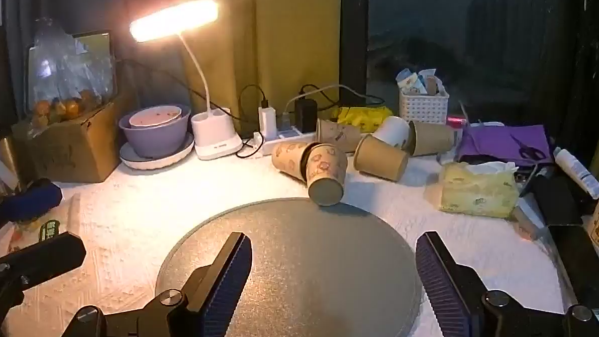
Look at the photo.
The longest visible dimension of the paper cup seen at column 375, row 158 is nine centimetres.
Of the paper cup seen at column 375, row 158 and the lamp seen at column 213, row 128, the one sitting further away is the lamp.
In this image, the depth of the white table covering seen at column 135, row 217 is roughly forty-one centimetres.
Measured across, the paper cup seen at column 375, row 158 comes to six centimetres.
